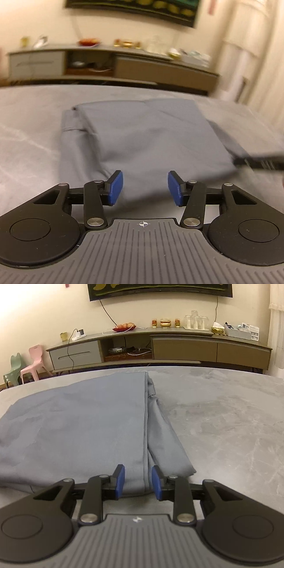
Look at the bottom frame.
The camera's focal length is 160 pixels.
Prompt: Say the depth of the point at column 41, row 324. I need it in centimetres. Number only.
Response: 158.9

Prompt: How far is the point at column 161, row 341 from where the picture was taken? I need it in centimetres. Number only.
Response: 136.3

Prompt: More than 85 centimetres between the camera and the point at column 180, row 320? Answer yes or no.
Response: Yes

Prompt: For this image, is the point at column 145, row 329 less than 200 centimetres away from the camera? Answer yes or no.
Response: Yes

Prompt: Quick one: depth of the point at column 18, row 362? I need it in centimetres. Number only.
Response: 189.0

